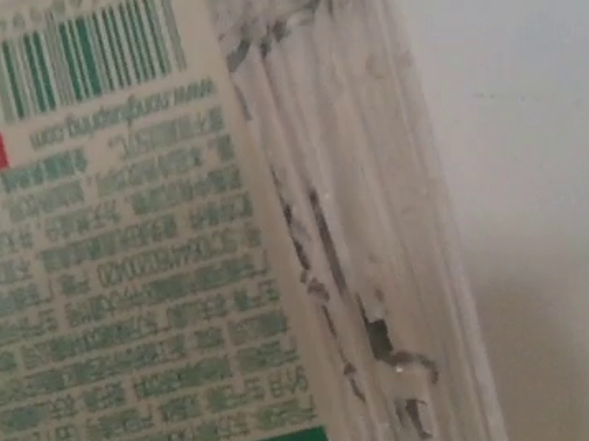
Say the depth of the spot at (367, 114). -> 10.9cm
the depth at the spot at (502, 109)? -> 11.2cm
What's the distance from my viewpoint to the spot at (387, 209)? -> 10.6cm
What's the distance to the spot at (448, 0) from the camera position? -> 11.5cm
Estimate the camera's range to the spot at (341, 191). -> 10.4cm
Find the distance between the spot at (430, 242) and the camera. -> 10.6cm
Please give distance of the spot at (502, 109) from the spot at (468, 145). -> 0.8cm
